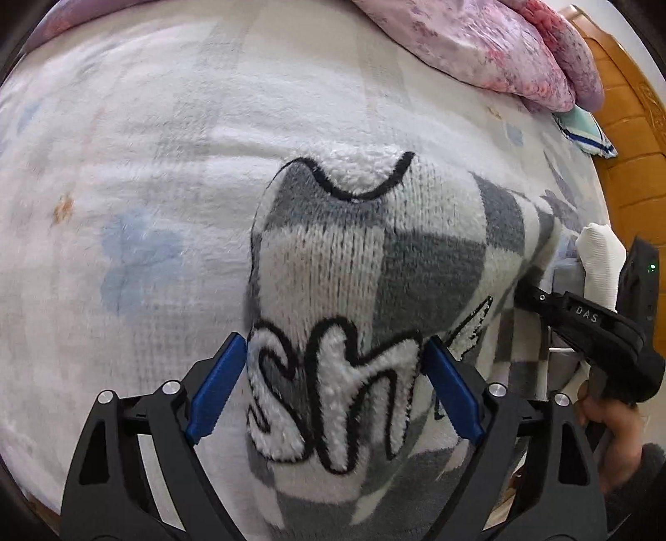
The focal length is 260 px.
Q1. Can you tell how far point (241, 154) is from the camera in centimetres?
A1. 17.3 centimetres.

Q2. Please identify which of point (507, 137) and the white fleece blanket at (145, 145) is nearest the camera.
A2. The white fleece blanket at (145, 145).

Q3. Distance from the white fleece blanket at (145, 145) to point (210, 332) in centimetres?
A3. 15.7 centimetres.

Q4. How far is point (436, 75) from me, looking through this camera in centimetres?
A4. 26.5 centimetres.

